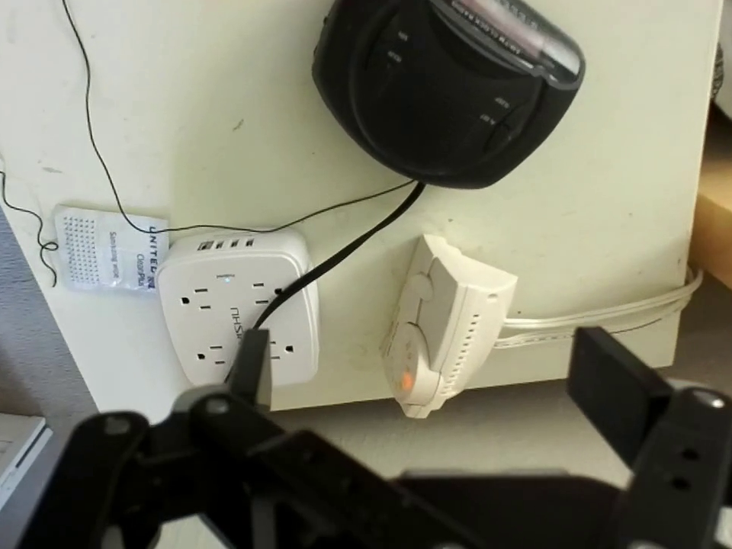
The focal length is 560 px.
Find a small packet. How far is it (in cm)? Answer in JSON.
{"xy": [110, 256], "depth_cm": 39.5}
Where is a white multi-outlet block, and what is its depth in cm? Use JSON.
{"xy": [226, 273], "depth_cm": 35.4}
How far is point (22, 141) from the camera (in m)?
0.363
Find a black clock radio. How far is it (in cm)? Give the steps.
Position in the image: (449, 75)
Opposite edges: (320, 94), (575, 94)
Apparent size = 575 - 320 = 255 px
Physical size ≈ 13.4 cm
Distance from the camera = focal length * physical size / apparent size = 560 * 13.4 / 255 = 29.4 cm
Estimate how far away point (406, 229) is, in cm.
37.8
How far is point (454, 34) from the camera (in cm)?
27.4
